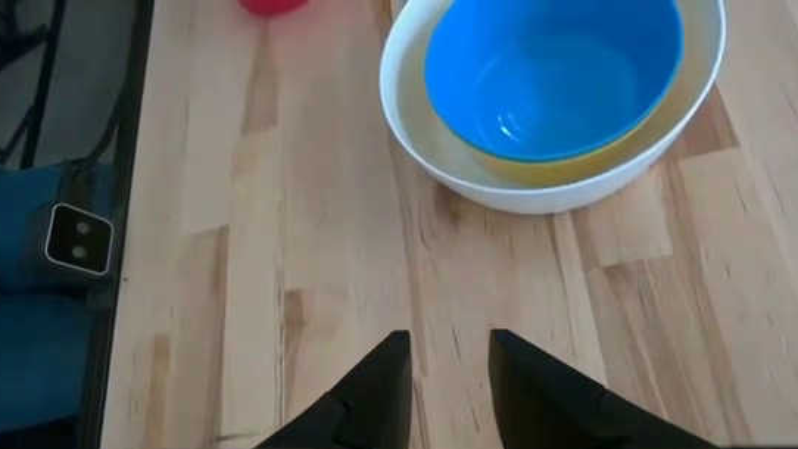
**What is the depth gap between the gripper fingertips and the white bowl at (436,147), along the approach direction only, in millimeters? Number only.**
145

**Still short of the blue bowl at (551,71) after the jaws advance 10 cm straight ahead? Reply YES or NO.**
YES

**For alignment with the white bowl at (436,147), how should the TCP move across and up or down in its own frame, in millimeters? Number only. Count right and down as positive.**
1, -28

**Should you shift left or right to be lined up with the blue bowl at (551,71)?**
right

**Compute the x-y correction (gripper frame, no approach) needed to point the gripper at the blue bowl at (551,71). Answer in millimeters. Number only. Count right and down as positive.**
68, -65

